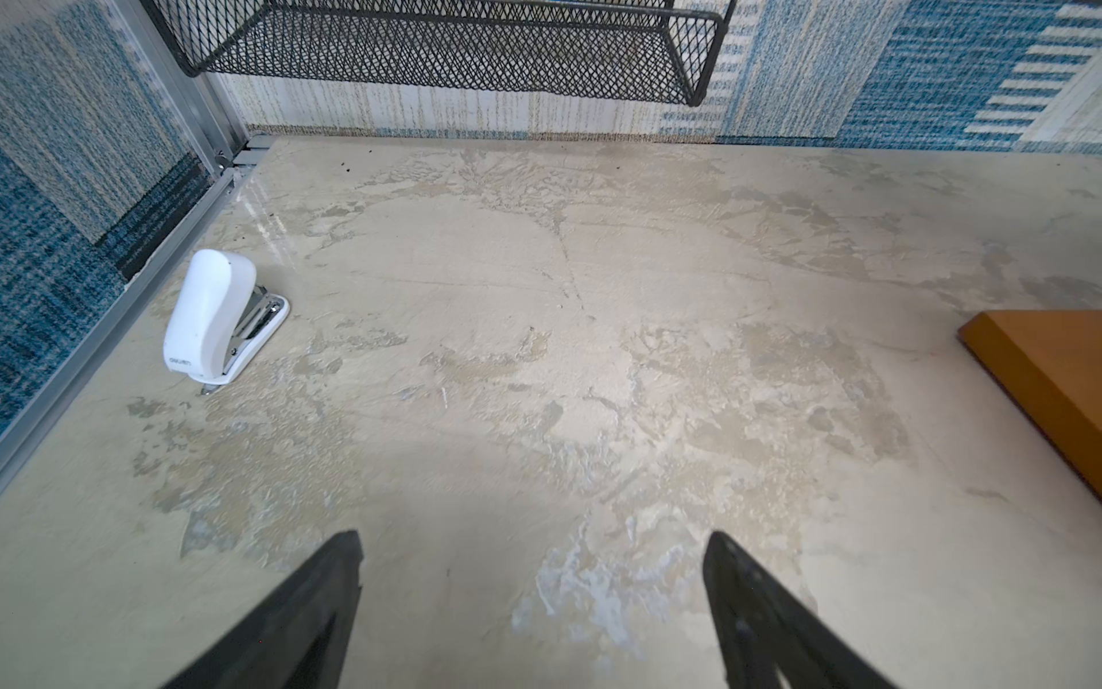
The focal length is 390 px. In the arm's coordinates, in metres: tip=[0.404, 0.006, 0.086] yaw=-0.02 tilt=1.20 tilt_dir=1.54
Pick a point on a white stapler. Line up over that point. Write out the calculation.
White stapler: pixel (213, 315)
Going straight down, the gripper lands at: (526, 605)
Gap right in the picture ≈ -0.153 m
Gap up in the picture ≈ 0.105 m
Picture right, in the arm's axes = (cos(yaw), sin(yaw)) = (cos(-0.02), sin(-0.02)) = (1.000, -0.020)
Picture up, in the arm's axes = (-sin(yaw), cos(yaw)) = (0.020, 1.000)
Move = gap right × picture right + gap up × picture up = -0.153 × (1.000, -0.020) + 0.105 × (0.020, 1.000) = (-0.151, 0.108) m
Target = tip + move = (0.404, 0.006) + (-0.151, 0.108) = (0.253, 0.114) m
Distance to move = √((-0.151)² + 0.108²) = 0.186 m
Lined up before the move (within 0.02 m)? 0.186 ≥ 0.02, so no
